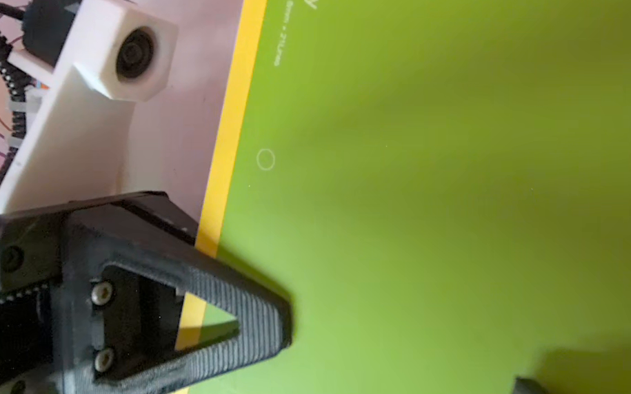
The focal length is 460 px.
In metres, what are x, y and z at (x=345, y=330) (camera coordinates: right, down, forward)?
(0.009, 0.036, 0.141)

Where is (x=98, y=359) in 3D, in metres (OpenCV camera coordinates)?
(-0.076, 0.052, 0.165)

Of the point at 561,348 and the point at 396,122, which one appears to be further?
the point at 396,122

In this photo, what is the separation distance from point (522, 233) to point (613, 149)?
25mm

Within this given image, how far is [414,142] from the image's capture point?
12.5 centimetres

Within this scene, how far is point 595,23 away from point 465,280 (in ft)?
0.198

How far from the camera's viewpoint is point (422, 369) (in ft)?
0.412

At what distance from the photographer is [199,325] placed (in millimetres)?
159

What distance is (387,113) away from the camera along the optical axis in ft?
0.429

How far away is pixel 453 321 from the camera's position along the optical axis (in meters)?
0.119

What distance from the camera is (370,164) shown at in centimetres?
13.5

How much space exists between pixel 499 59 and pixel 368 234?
0.185 ft

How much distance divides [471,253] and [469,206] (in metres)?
0.010

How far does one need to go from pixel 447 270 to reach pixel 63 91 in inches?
5.82

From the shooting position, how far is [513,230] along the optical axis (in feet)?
0.356

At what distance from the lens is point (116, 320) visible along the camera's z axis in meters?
0.173

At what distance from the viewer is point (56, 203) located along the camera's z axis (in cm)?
18.3

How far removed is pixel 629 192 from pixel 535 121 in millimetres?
22

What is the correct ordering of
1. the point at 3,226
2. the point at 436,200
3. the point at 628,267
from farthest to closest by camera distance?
the point at 3,226
the point at 436,200
the point at 628,267

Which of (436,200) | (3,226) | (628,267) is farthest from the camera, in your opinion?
(3,226)

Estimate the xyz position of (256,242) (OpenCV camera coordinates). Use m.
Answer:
(-0.020, 0.013, 0.157)

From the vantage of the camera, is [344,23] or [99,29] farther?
[99,29]
